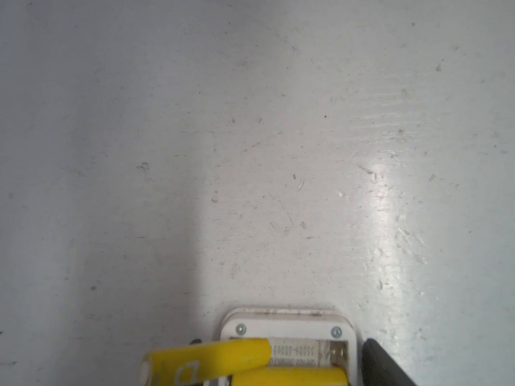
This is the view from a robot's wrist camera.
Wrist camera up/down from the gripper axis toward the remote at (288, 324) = Up
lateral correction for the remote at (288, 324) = 0.005 m to the right
